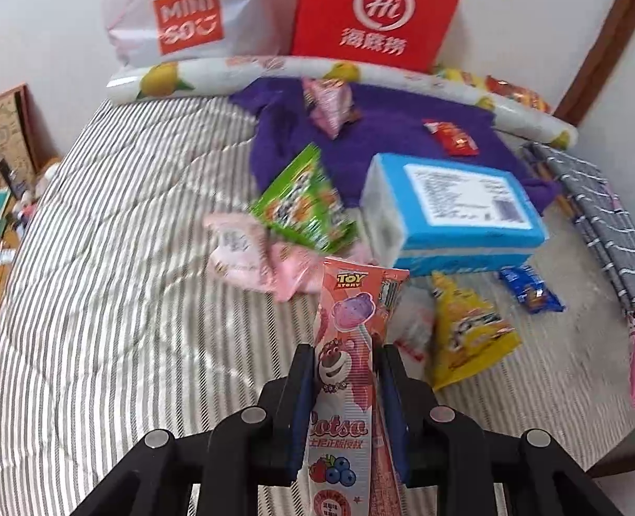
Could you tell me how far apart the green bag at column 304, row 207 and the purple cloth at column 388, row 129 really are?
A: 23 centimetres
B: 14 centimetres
A: 23 centimetres
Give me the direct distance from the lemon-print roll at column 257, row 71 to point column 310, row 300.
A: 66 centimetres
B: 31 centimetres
B: 31 centimetres
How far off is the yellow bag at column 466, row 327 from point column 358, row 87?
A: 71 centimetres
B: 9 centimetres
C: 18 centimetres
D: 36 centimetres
D: 36 centimetres
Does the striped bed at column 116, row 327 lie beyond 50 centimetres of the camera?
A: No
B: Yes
A: No
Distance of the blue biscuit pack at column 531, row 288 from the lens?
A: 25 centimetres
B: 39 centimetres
A: 25 centimetres
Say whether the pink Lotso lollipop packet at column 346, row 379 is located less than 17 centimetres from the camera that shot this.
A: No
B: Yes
B: Yes
